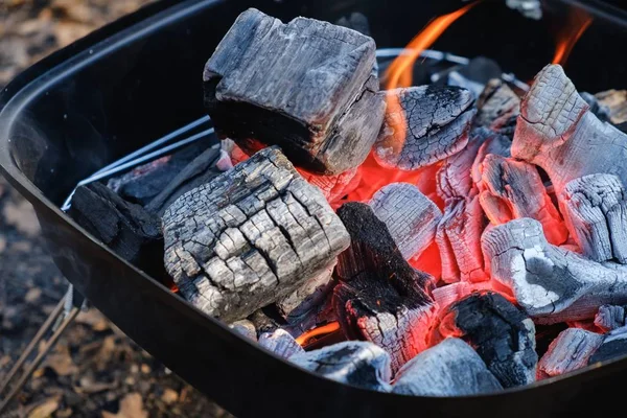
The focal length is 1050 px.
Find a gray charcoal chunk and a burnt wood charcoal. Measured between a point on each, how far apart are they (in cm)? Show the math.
Gray charcoal chunk: pixel (446, 372), depth ≈ 55.0 cm
Burnt wood charcoal: pixel (249, 237), depth ≈ 58.7 cm
Offset in the image plane ≈ 12.7 cm
Depth offset = 58.7 - 55.0 = 3.7 cm
Straight-line distance = sqrt(offset in the image plane^2 + depth offset^2) = sqrt(12.7^2 + 3.7^2) = 13.2 cm
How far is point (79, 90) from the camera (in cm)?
70.4
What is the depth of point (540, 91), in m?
0.647
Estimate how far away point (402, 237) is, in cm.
65.5
